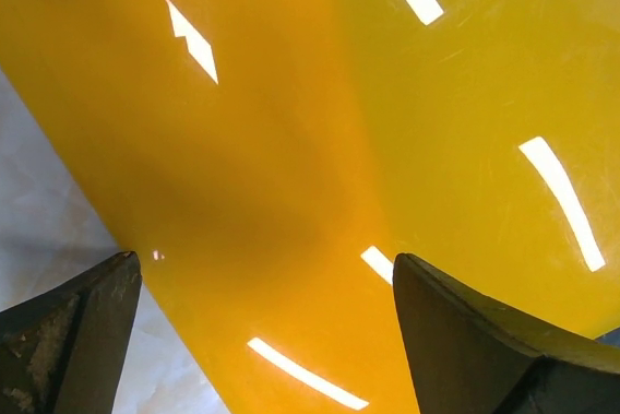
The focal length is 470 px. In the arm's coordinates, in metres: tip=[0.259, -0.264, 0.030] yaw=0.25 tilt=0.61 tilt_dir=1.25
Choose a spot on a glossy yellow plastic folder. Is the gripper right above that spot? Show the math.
Glossy yellow plastic folder: pixel (320, 107)
Going straight down, the gripper lands at: (245, 245)
Gap right in the image ≈ 0.025 m
Gap up in the image ≈ 0.046 m
Image right, in the arm's axes = (cos(yaw), sin(yaw)) = (cos(0.25), sin(0.25)) = (0.969, 0.247)
Image up, in the arm's axes = (-sin(yaw), cos(yaw)) = (-0.247, 0.969)
Move = gap right · image right + gap up · image up = 0.025 · (0.969, 0.247) + 0.046 · (-0.247, 0.969) = (0.013, 0.051) m
Goal = tip + move = (0.259, -0.264) + (0.013, 0.051) = (0.272, -0.213) m
Distance to move = √(0.013² + 0.051²) = 0.053 m
Lined up (within 0.02 m)? 0.053 ≥ 0.02, so no
